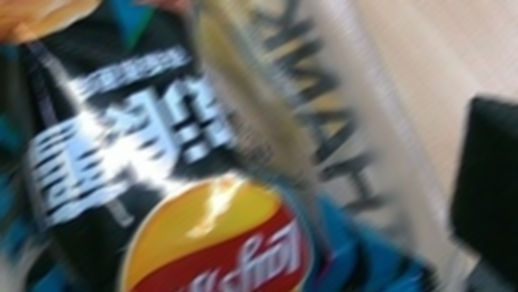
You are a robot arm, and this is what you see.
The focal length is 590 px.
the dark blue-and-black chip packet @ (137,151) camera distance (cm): 14.8
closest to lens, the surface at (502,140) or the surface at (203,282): surface at (502,140)
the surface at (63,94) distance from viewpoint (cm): 14.4
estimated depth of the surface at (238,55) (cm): 27.3
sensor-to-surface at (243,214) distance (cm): 15.8
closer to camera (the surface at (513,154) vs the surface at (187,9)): surface at (513,154)
